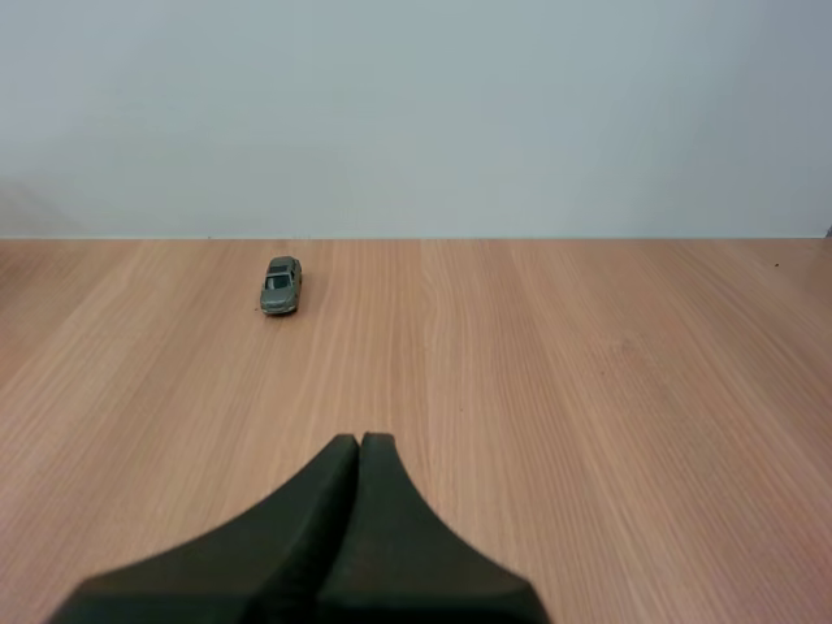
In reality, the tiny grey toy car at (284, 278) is 3 cm wide.
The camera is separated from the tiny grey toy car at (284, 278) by 38 cm.
